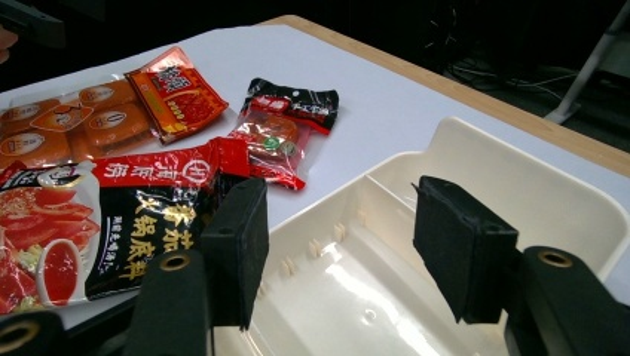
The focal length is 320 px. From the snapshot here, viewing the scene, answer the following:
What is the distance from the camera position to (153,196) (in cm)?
27.2

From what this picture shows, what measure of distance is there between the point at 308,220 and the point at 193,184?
0.406 feet

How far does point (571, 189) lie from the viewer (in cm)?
18.6

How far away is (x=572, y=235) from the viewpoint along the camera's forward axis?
0.191 m

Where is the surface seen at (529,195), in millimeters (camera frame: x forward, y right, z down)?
(207, 139, 10)

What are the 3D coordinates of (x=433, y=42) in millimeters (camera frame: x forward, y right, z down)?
(1657, 616, -708)

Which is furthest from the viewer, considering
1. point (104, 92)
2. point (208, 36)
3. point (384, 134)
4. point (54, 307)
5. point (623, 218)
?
point (208, 36)

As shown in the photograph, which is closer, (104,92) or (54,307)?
(54,307)

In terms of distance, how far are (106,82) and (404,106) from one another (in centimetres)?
41.3

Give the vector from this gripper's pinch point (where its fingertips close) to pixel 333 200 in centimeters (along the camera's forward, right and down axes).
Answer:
(12.3, 0.5, 0.8)

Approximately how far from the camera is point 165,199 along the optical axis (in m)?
0.272

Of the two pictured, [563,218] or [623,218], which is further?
[563,218]

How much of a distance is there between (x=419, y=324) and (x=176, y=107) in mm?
349

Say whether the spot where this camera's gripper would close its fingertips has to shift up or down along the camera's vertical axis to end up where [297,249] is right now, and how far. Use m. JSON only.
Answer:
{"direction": "down", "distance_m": 0.044}

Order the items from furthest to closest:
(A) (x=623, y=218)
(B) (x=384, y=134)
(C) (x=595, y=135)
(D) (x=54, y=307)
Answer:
(C) (x=595, y=135) > (B) (x=384, y=134) > (D) (x=54, y=307) > (A) (x=623, y=218)

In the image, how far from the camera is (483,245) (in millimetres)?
69

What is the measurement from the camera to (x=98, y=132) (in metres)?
0.346

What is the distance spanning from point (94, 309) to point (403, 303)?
220 millimetres

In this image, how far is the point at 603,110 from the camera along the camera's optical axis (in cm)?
152.4

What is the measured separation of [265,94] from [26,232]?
0.868 ft

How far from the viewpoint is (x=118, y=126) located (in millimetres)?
351

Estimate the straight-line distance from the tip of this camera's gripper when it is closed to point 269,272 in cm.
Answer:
13.8

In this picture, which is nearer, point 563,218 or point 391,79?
point 563,218

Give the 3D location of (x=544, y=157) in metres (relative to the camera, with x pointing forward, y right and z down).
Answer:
(0.330, 0.238, -0.022)

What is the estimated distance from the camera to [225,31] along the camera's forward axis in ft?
1.878

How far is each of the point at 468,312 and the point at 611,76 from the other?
84.80 inches

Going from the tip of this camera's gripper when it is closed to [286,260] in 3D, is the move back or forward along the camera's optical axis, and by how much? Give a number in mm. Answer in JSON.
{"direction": "forward", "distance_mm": 120}
